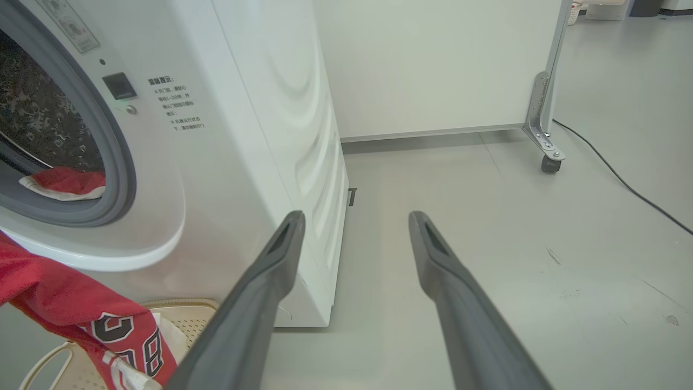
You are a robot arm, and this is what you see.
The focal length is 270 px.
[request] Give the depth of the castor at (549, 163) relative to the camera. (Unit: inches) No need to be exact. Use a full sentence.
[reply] The estimated depth of the castor at (549, 163) from the camera is 30 in.
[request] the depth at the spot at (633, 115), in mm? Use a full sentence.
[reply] Measured from the camera, the spot at (633, 115) is 942 mm away.
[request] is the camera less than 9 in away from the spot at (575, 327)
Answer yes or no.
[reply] No.
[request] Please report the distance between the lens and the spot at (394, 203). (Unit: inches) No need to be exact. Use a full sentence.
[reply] From where the picture was taken, the spot at (394, 203) is about 32 in away.
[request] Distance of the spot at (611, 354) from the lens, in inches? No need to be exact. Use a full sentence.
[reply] The depth of the spot at (611, 354) is 16 in.
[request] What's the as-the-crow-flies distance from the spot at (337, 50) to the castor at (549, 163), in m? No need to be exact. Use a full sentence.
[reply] The spot at (337, 50) and the castor at (549, 163) are 0.71 m apart.
